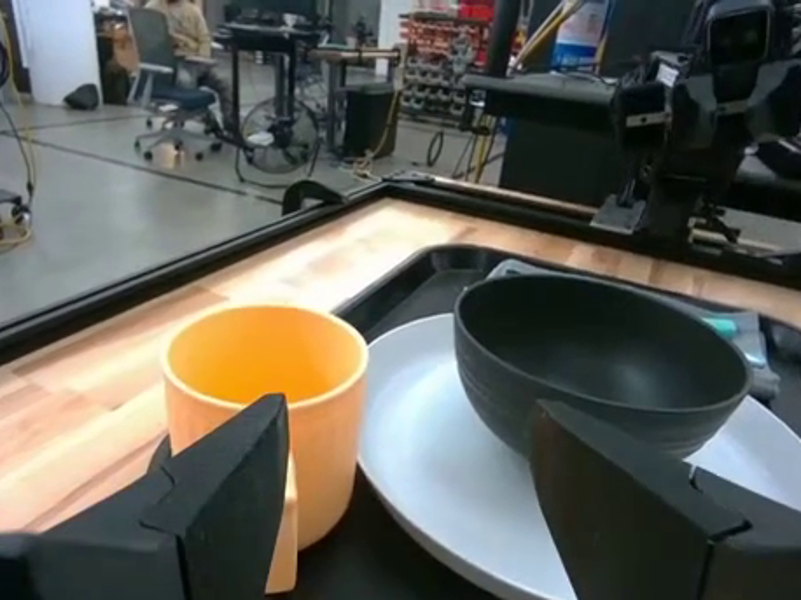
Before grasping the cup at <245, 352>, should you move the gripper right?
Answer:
no
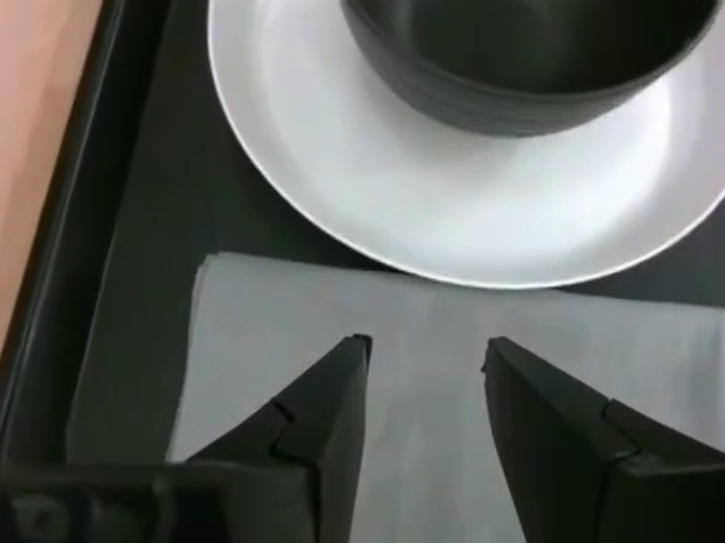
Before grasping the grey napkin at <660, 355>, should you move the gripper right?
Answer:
yes
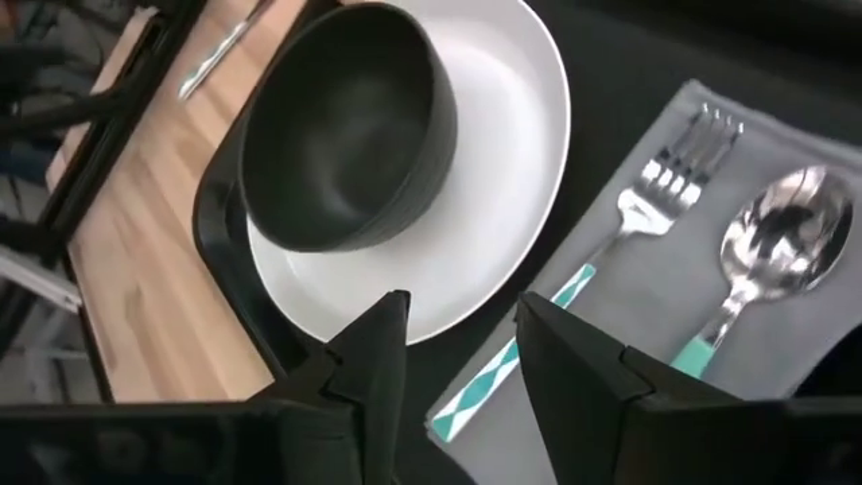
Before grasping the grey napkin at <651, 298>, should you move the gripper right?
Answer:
yes
